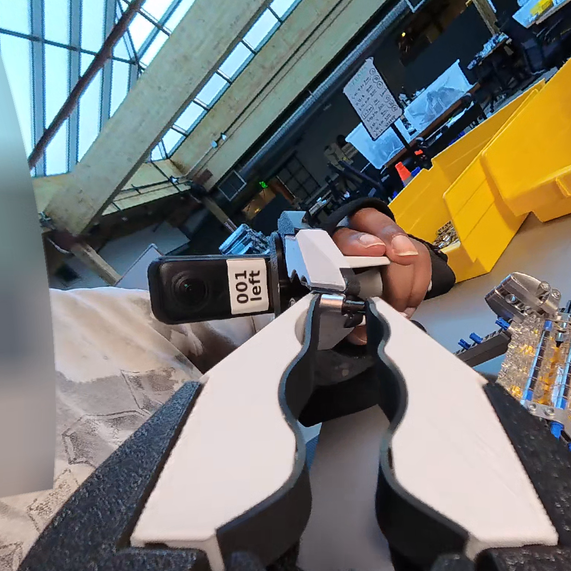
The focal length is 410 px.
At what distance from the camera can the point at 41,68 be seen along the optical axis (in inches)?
232.91

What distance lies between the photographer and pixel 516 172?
0.433 meters

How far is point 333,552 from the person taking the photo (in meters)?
0.255

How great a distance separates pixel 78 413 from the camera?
0.979ft

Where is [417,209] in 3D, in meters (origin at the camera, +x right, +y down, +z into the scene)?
(0.222, -0.118, 0.657)

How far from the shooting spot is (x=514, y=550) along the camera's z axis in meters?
0.052

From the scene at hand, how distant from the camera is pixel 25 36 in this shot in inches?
219.44

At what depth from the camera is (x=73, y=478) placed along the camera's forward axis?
25.6 centimetres

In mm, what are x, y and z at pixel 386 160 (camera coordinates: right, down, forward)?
(769, -871, 3000)

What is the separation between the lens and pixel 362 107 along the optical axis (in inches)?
94.08

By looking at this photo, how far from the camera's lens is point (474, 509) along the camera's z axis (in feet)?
0.191

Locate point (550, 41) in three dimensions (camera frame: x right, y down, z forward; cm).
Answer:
(256.8, -228.0, 387.6)
